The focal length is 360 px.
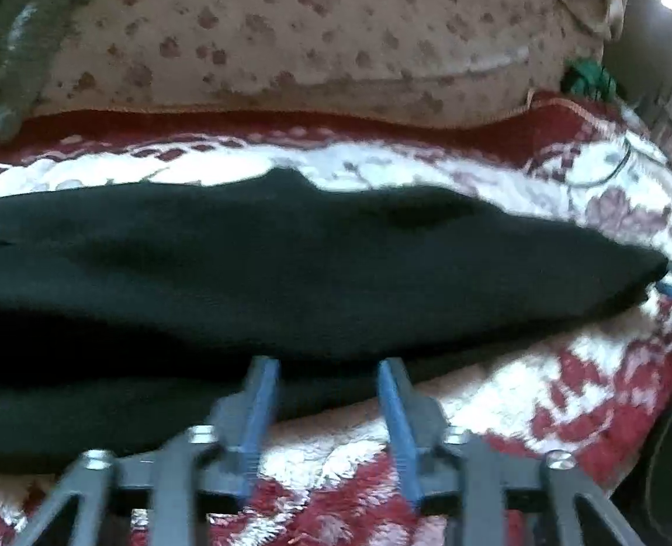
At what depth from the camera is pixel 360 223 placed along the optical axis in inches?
8.13

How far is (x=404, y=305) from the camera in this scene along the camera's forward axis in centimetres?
18.4

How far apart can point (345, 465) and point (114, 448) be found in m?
0.106

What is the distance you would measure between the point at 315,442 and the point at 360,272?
89mm

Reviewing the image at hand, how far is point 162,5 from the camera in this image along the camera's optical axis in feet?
1.077

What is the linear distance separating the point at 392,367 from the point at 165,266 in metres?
0.113

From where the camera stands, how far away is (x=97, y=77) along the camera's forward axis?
0.328m

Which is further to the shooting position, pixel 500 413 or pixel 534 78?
pixel 534 78

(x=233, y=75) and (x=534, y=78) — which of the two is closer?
(x=233, y=75)

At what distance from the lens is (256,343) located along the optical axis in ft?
0.502

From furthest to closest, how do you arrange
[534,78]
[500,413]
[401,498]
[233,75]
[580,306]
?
[534,78] > [233,75] > [580,306] > [500,413] > [401,498]

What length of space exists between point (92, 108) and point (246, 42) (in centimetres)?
21.4

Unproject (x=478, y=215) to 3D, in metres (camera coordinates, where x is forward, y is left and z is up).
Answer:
(0.250, -0.106, 0.043)

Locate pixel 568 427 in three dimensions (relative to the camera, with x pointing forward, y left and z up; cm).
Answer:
(18.1, -15.1, -9.8)

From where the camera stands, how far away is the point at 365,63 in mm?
446

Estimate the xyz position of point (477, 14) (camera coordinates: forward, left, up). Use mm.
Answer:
(503, -263, 481)

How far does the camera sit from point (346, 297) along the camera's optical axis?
179mm

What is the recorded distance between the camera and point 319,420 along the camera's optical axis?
162mm

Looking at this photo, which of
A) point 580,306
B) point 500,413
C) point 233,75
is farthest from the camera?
point 233,75

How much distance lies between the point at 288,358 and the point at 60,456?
4.65 inches

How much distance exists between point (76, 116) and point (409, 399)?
470mm

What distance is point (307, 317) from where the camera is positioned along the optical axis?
6.58 inches
